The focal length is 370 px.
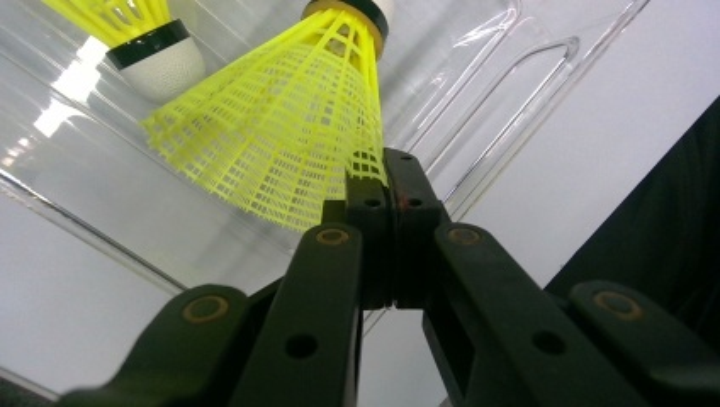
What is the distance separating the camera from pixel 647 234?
255mm

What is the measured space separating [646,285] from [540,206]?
14.8 cm

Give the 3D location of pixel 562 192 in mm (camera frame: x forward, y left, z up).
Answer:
(188, -104, 6)

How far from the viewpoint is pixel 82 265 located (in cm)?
15.4

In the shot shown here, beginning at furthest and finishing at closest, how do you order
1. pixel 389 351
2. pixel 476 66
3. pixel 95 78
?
1. pixel 389 351
2. pixel 476 66
3. pixel 95 78

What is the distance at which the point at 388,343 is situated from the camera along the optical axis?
190 millimetres

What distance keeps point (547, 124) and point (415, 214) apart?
0.418 ft

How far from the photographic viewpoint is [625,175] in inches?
7.56

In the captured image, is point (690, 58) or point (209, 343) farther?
point (690, 58)

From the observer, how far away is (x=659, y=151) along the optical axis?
0.192 metres

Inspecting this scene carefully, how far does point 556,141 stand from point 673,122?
0.223 ft

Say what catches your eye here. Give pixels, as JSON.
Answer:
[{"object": "yellow mesh-skirted shuttlecock", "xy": [281, 128]}]

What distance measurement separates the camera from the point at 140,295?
161mm

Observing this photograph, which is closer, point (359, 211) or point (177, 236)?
point (359, 211)

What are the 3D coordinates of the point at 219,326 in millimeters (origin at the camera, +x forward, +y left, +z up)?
(56, 21, -19)

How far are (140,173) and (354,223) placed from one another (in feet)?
0.361

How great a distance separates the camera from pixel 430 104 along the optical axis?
6.50 inches

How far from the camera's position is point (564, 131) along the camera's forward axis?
0.180 meters
